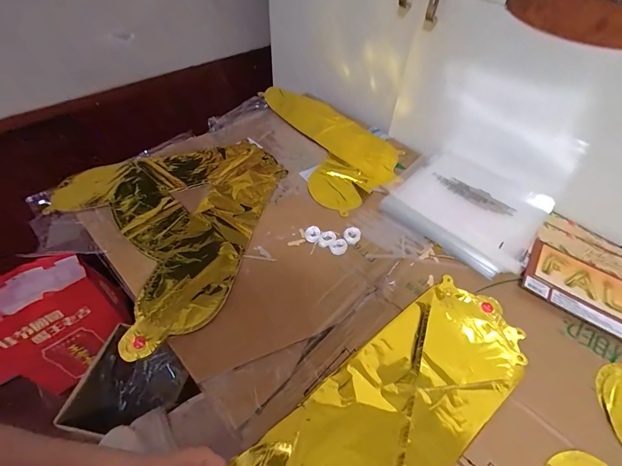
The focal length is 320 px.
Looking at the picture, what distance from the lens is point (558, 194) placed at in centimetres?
56.2

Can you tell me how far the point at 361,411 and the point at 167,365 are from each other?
806 mm

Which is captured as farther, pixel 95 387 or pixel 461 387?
pixel 95 387

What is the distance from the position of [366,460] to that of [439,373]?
12.6 cm

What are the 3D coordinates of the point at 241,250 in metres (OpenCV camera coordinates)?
(-0.104, 0.027, 0.481)

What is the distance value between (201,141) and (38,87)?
0.933 ft

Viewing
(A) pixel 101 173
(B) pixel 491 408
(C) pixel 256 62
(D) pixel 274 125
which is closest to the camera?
(B) pixel 491 408

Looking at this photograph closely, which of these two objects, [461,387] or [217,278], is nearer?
[461,387]

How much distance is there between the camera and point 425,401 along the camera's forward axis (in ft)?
1.155

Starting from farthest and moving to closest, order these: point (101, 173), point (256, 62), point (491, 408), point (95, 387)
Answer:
point (256, 62), point (95, 387), point (101, 173), point (491, 408)

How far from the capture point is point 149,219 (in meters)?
0.515

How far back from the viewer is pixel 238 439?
13.33 inches

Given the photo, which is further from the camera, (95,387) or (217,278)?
(95,387)

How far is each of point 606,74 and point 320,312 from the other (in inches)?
20.59

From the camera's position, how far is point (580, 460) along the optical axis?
0.329m

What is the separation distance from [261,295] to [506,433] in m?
0.321

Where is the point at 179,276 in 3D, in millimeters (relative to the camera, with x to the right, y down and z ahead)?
(-185, 61, 450)

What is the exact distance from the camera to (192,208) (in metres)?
0.527

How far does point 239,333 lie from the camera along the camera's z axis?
406mm

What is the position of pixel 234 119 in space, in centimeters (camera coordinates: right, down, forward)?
(-17.1, -25.6, 71.9)

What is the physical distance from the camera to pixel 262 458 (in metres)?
0.319

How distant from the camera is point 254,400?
0.359 meters

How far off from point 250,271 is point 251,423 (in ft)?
0.624
